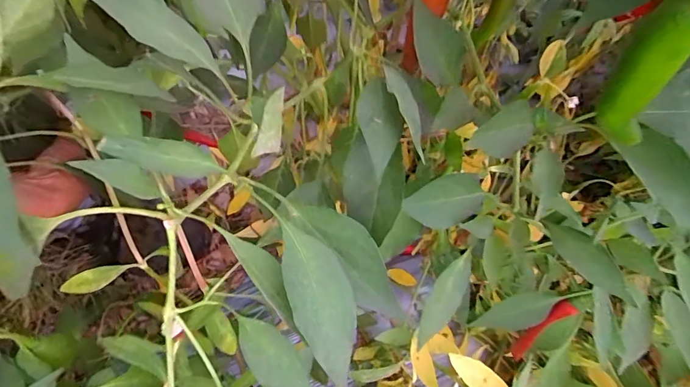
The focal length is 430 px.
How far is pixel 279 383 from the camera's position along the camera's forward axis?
18.3 centimetres

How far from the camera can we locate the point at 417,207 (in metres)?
0.219

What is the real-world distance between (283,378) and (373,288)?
55 mm

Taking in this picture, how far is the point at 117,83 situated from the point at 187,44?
0.035 meters

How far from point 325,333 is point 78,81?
5.97 inches

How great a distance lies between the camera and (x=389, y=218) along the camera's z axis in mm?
193

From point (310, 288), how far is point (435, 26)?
13.9 centimetres

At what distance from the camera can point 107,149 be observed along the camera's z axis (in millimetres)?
163

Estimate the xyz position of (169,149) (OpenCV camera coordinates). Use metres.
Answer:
(-0.069, -0.017, 0.168)

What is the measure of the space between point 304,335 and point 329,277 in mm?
26

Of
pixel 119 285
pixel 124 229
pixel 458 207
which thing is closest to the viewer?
pixel 458 207

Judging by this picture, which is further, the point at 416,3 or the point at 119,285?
the point at 119,285

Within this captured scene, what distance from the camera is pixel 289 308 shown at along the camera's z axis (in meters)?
0.178

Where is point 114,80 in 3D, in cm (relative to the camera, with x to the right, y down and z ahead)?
(-10.1, -5.0, 18.7)

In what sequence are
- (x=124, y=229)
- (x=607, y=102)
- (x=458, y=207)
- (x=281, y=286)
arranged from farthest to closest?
(x=124, y=229) > (x=458, y=207) > (x=281, y=286) > (x=607, y=102)

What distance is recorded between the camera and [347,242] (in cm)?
18.7

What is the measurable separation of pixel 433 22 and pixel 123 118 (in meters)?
0.149

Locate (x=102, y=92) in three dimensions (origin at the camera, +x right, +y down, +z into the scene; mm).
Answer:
(-105, -44, 185)

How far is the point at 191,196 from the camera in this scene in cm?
63.9

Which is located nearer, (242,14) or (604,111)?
(604,111)

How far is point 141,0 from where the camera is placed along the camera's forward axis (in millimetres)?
178

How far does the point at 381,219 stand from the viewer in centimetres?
19.6

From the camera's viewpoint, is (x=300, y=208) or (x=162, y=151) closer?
(x=162, y=151)
